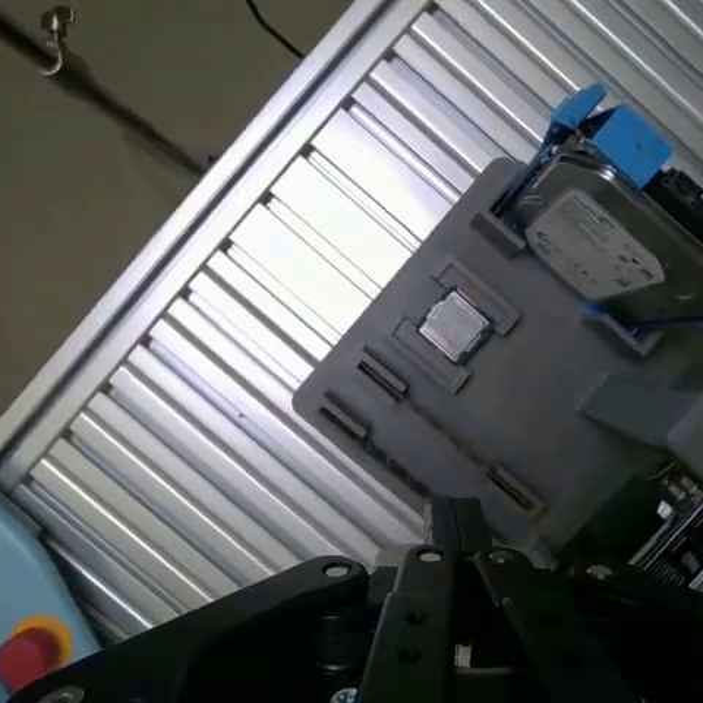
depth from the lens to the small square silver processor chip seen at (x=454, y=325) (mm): 348
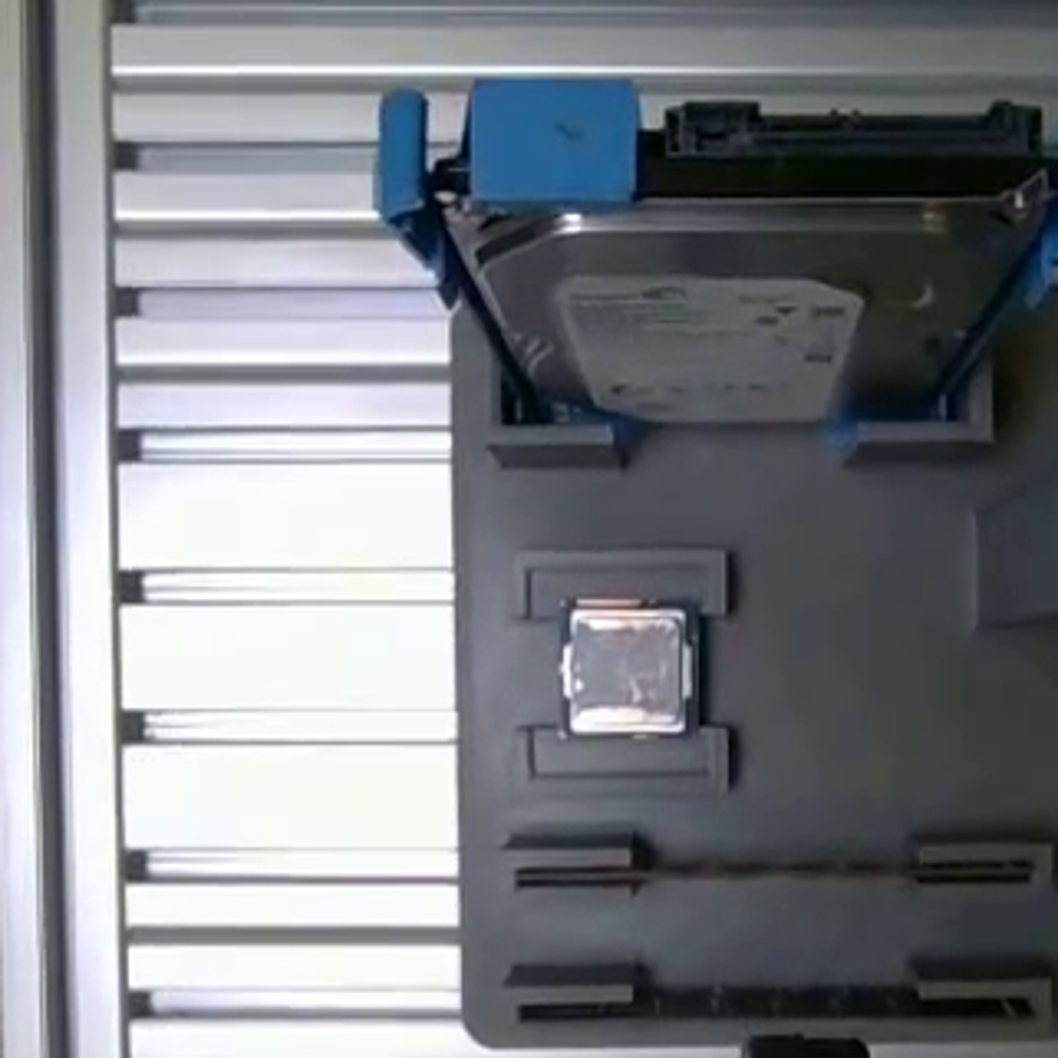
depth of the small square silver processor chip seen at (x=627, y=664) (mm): 343
